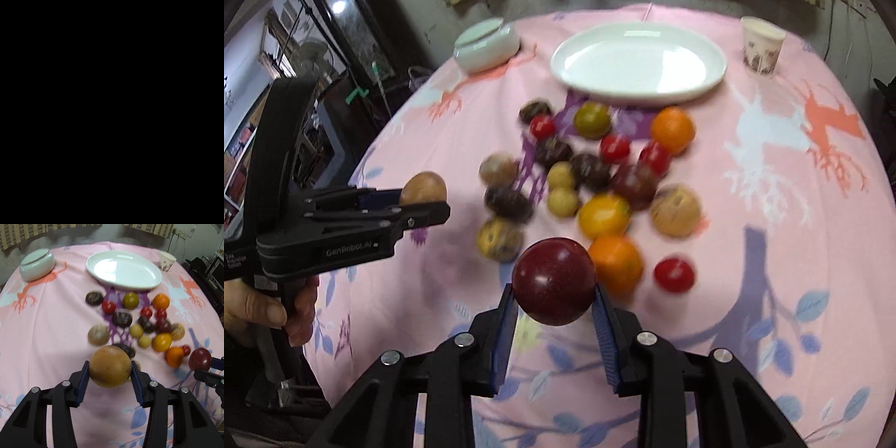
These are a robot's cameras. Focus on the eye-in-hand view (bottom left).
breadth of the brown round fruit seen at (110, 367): 4.3 centimetres
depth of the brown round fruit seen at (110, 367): 10.0 centimetres
